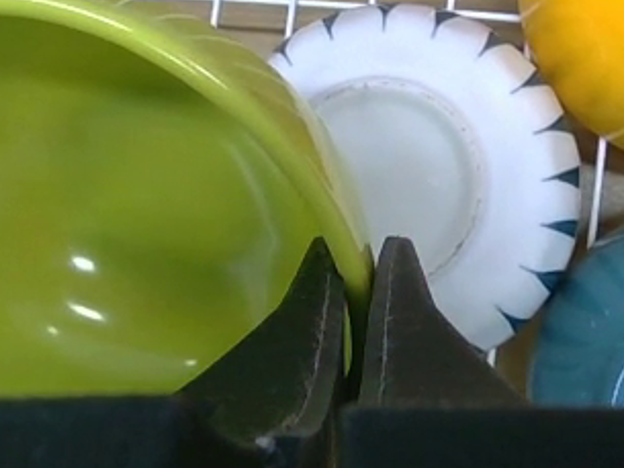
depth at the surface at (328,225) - 12.1 cm
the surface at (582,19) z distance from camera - 20.5 cm
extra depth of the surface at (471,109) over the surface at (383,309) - 9.5 cm
